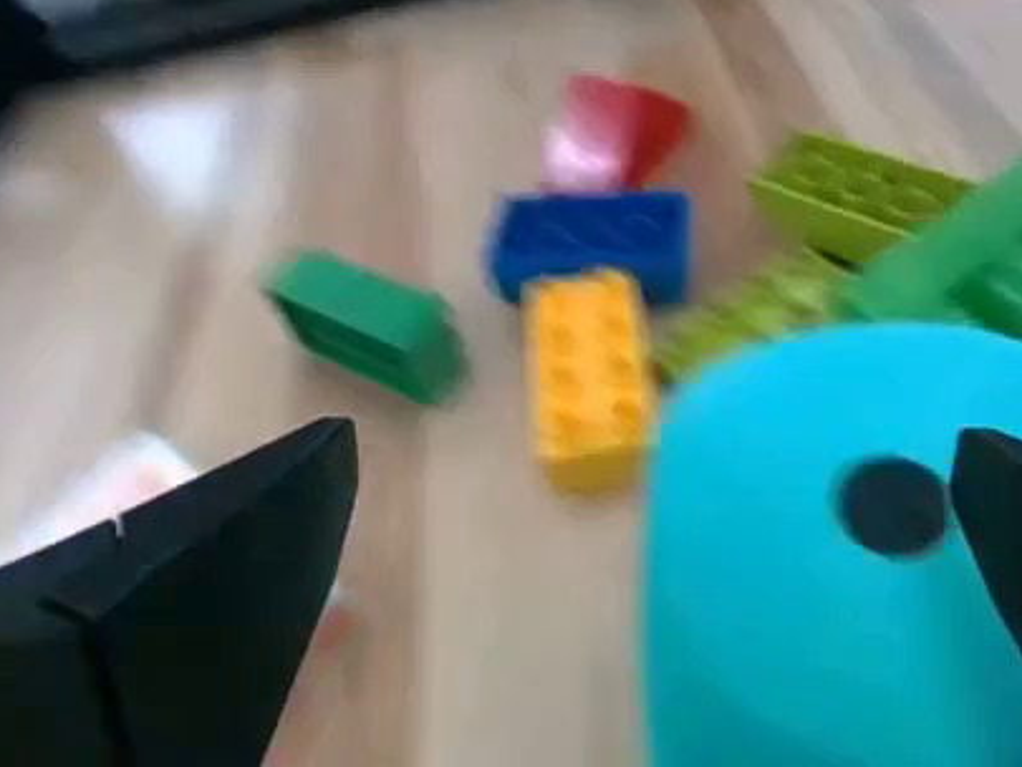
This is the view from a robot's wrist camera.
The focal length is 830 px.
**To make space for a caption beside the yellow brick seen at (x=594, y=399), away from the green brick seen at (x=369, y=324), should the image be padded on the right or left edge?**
Right.

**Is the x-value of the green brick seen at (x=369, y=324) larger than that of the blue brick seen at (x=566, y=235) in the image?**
No.

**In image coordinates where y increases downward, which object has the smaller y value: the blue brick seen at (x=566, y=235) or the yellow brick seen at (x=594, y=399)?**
The blue brick.

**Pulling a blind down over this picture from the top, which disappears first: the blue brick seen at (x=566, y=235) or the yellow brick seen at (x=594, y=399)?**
The blue brick.

